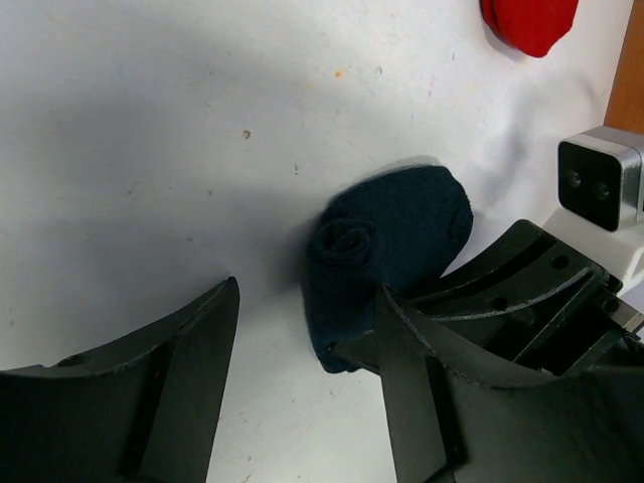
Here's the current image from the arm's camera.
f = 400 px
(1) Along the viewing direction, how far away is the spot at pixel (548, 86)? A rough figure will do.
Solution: about 25 cm
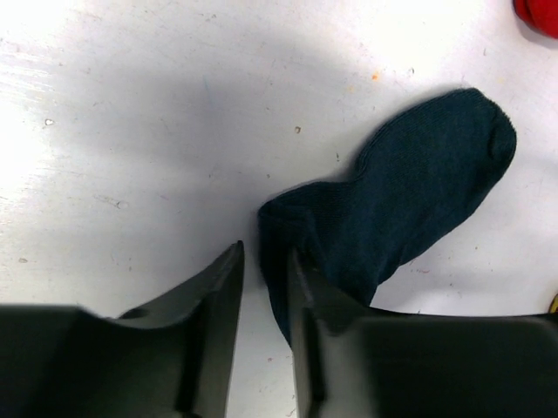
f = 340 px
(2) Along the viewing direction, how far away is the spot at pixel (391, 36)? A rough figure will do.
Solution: about 15 cm
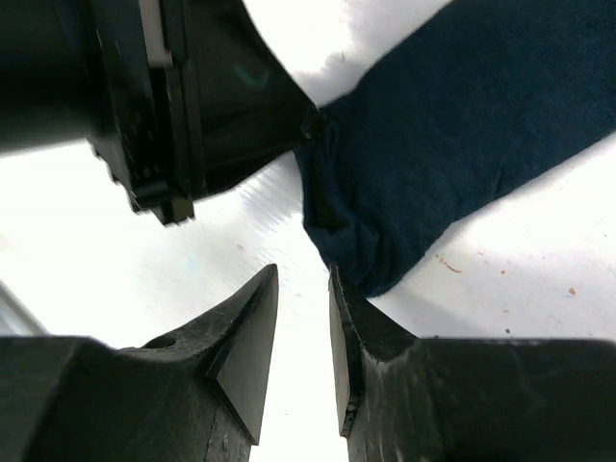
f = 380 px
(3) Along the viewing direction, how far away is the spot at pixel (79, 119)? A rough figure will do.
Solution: about 10 cm
